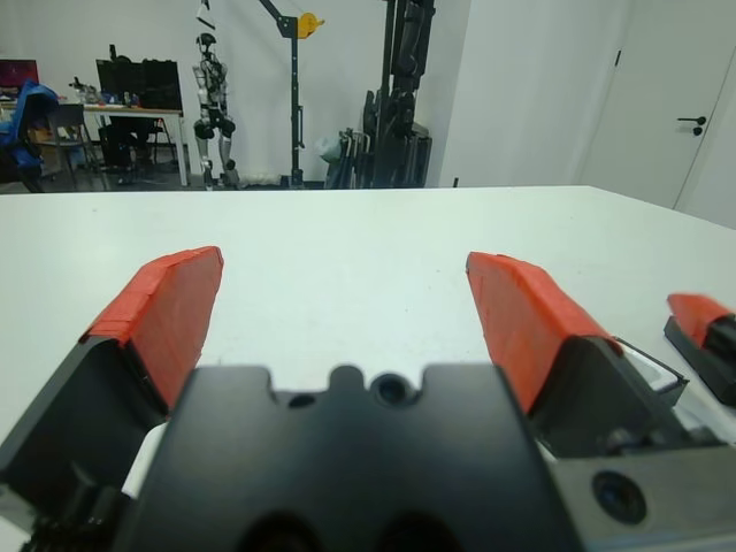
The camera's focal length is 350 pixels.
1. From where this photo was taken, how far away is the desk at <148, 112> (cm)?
260
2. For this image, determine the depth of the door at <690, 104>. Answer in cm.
202
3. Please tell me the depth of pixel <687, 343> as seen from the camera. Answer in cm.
26
